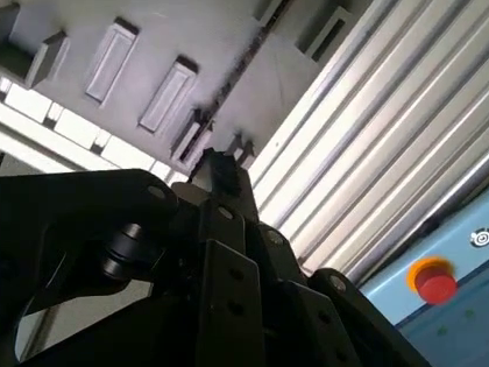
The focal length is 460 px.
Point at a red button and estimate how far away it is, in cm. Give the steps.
Position in the image: (434, 283)
Edge pixels: (422, 270), (447, 299)
Size in pixels = √((447 − 422)² + (299 − 270)²) = 38 px
True size ≈ 2.9 cm
Distance = focal length × true size ÷ size in pixels = 460 × 2.9 ÷ 38 = 35.1 cm
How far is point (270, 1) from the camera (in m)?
0.297
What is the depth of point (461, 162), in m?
0.359
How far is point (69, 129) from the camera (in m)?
0.348
